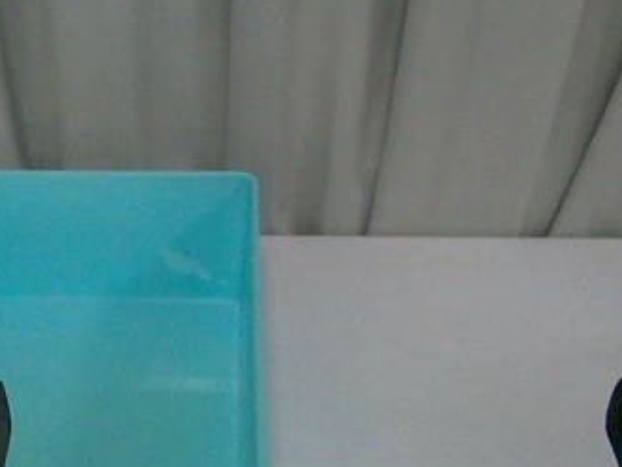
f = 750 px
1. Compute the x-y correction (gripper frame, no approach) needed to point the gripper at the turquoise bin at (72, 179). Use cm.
11 cm to the left, 15 cm down
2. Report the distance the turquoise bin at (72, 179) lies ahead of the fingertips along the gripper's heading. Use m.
0.38 m
